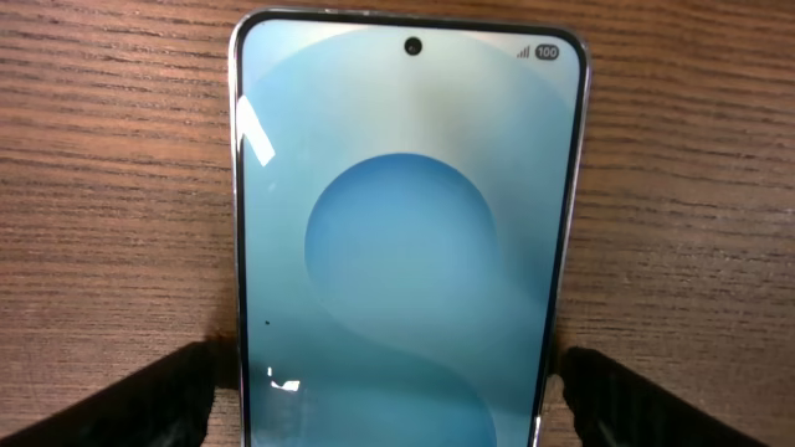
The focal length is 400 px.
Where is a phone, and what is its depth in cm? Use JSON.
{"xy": [406, 116], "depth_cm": 8.3}
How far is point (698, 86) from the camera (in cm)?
9.0
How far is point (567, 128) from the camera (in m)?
0.09
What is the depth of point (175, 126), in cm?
8.8
